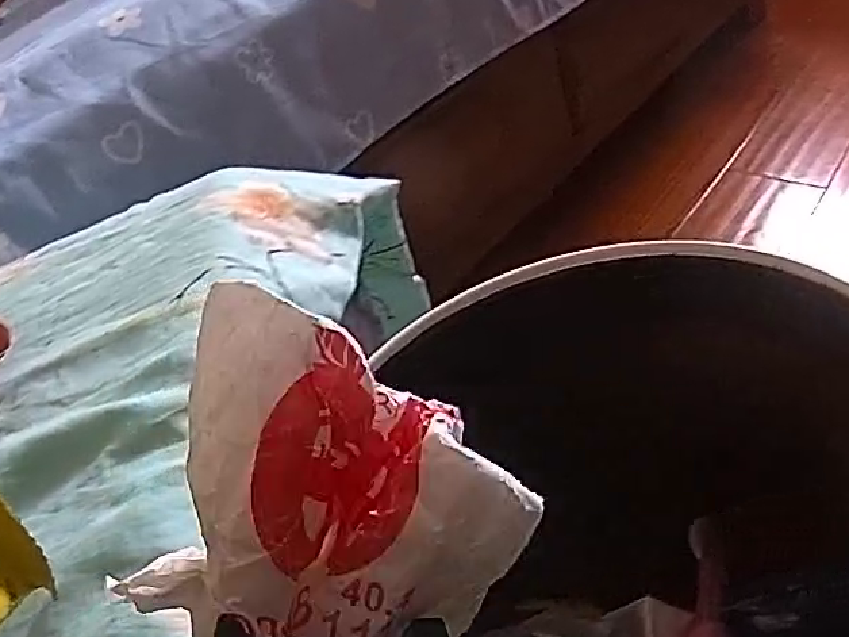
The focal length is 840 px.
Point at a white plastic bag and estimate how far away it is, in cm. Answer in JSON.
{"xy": [353, 520], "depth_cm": 11.1}
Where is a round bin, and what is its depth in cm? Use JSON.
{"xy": [653, 384], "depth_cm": 29.2}
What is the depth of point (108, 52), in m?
0.678
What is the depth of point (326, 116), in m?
0.777
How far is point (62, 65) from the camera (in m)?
0.670
